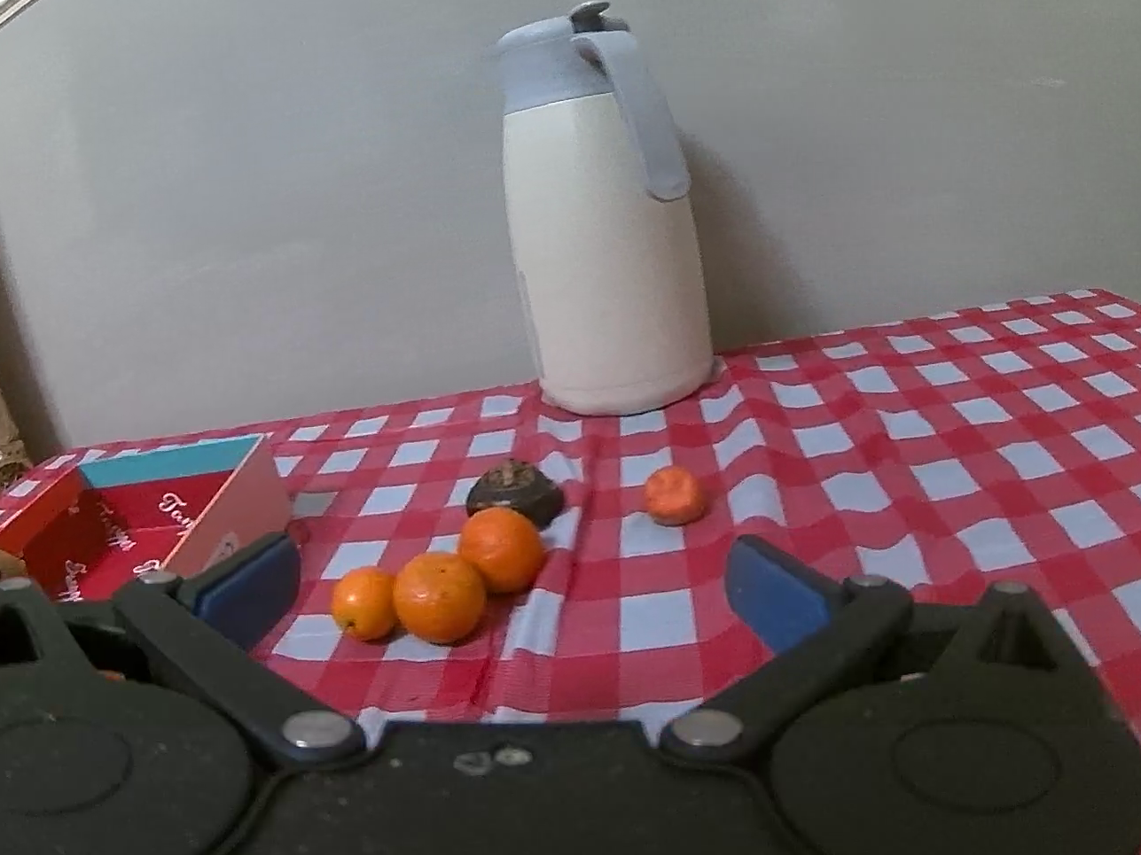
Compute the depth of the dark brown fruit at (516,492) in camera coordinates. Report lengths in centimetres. 31.8cm
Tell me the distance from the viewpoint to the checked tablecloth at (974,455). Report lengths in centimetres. 27.8cm
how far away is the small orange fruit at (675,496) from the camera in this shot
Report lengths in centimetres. 29.6cm
